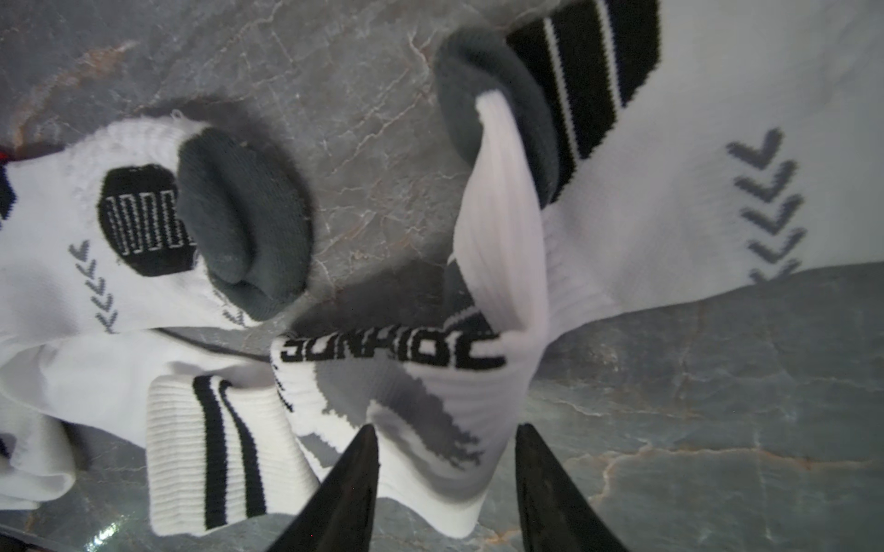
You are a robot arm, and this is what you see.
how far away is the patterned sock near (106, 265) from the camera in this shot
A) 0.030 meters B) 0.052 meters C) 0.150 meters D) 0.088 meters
C
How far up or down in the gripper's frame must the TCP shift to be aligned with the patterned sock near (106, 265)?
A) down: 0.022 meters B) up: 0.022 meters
B
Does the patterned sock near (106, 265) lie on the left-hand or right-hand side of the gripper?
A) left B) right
A
